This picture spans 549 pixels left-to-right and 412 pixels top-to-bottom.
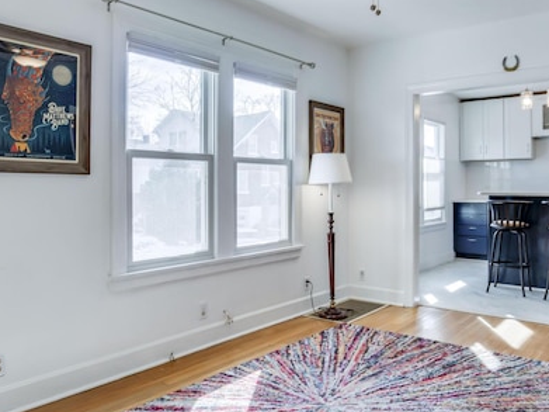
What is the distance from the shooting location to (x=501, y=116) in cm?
719

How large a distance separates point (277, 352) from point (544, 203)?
345cm

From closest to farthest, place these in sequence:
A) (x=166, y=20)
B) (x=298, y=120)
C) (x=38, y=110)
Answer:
(x=38, y=110)
(x=166, y=20)
(x=298, y=120)

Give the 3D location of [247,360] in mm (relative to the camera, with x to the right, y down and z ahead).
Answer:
(-169, 1005, 3225)

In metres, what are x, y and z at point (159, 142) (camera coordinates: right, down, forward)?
(-0.75, -0.41, 3.24)

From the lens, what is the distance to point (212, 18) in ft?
11.7

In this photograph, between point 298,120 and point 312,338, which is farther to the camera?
point 298,120

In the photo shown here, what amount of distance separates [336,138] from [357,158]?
0.36 m

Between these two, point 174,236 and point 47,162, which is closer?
point 47,162

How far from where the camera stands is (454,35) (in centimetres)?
429

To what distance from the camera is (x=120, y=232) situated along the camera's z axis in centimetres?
299

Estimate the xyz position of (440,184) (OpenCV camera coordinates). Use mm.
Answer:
(2479, -315, 7214)

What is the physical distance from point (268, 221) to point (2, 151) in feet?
7.00

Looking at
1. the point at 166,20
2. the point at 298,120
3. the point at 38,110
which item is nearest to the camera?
the point at 38,110

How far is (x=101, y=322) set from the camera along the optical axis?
2929 mm

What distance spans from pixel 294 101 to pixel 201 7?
1.18 m

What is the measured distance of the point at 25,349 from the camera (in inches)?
102

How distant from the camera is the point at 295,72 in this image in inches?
169

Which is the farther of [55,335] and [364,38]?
[364,38]

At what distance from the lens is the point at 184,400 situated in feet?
8.66

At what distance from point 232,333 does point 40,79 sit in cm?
215

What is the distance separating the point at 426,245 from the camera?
6.80 metres

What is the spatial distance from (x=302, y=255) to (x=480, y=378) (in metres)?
1.94
